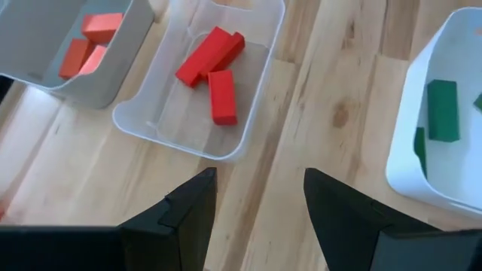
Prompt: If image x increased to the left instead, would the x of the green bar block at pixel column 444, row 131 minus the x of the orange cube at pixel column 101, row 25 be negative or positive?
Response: Negative.

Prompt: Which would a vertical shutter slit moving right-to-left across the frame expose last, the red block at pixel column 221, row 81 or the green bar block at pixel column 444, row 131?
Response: The red block.

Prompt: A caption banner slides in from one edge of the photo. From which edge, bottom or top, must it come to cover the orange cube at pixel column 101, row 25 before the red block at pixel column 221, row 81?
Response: Top.

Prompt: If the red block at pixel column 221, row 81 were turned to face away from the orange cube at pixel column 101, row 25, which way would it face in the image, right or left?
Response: Right.

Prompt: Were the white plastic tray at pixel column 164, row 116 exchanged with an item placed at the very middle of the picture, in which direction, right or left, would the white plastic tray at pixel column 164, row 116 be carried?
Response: Right.

